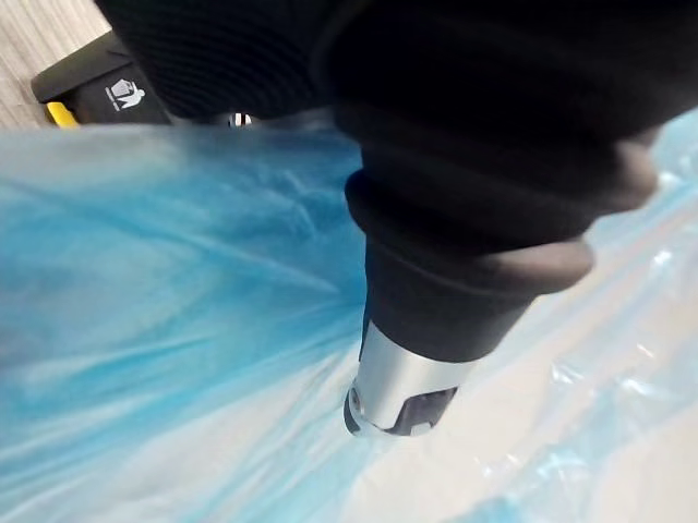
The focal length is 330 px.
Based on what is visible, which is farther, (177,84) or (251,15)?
(177,84)

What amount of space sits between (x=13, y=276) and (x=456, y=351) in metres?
0.189

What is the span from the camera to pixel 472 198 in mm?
57

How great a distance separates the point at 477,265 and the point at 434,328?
0.128 ft

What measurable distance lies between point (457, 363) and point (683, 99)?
0.329ft

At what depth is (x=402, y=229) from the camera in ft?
0.222

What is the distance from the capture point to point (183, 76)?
0.067 m

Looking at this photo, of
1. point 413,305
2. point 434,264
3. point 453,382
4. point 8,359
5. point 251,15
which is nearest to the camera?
point 251,15

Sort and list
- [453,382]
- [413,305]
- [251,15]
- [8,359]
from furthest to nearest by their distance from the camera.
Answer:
[8,359], [453,382], [413,305], [251,15]

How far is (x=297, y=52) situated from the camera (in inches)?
2.03

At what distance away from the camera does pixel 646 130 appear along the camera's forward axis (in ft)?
0.153

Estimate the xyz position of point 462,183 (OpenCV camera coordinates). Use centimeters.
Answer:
(1.7, -1.4, 5.4)

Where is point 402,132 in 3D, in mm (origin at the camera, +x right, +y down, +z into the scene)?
(7, -21, 49)

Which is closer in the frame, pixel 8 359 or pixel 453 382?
pixel 453 382

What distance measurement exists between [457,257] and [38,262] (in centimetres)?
17.5

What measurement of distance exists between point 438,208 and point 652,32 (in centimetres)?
3.5

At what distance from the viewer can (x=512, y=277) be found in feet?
0.231

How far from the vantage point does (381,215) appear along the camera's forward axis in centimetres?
7.0

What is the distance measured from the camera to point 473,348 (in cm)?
11.9

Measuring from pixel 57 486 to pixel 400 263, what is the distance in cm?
25.1

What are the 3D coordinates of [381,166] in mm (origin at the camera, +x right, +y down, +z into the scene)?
(4, -19, 60)

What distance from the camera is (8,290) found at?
0.145 metres

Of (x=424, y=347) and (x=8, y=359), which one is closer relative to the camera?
(x=424, y=347)
